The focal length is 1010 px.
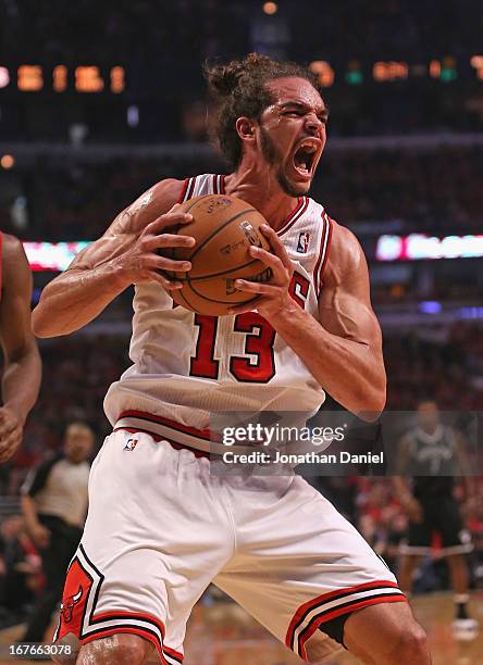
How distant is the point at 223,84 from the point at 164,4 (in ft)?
69.3

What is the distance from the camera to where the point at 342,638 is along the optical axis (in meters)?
2.87

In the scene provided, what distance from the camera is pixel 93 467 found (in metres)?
3.01

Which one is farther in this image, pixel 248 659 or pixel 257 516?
pixel 248 659

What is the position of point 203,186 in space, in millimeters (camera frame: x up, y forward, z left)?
(464, 3189, 119)

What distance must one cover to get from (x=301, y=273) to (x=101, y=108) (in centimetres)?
2083

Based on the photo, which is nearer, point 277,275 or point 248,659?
point 277,275

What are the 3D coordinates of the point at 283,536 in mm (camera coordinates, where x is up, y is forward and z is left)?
(-585, 2887, -120)

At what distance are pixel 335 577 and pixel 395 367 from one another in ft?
49.4

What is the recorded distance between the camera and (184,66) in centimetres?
2253

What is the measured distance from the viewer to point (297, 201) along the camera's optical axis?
3.27 metres

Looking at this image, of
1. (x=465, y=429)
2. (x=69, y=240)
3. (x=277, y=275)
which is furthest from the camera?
(x=69, y=240)

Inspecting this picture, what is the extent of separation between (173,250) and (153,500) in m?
0.71

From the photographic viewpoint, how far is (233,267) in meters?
2.61

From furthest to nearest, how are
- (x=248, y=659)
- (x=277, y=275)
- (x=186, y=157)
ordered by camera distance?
(x=186, y=157) > (x=248, y=659) > (x=277, y=275)

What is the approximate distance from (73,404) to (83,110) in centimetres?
903

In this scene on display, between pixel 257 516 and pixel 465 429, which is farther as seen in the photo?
pixel 465 429

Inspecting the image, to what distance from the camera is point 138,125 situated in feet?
76.3

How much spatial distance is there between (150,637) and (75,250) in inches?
599

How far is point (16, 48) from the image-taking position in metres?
21.8

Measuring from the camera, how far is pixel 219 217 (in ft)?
8.80

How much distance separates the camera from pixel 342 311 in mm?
3084

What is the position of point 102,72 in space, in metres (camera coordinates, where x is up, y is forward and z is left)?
(5.81, 22.44, 3.09)
